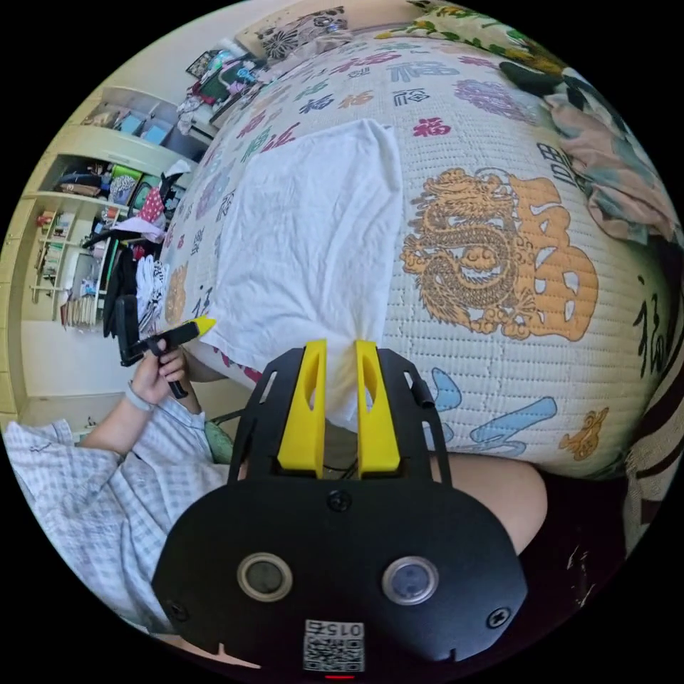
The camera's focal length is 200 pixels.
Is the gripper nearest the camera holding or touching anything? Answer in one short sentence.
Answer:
Its yellow jaws are open around the near edge of a white cloth, and they seem to be touching it or just about to grip it.
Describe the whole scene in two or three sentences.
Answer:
A fisheye view shows a bed with a quilted cover printed with colorful Chinese characters and a large orange dragon design, with a white cloth lying on it. A person in a light blue checked garment sits at the bedside holding a black tool with a yellow tip, while a black gripper with yellow jaws fills the foreground. Shelves crowded with clothes and other belongings stand on the left.
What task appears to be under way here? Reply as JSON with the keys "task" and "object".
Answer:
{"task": "folding or spreading out a piece of fabric", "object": "white cloth"}
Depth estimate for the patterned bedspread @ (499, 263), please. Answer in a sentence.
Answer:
Measured from the camera, the patterned bedspread @ (499, 263) is 113mm away.
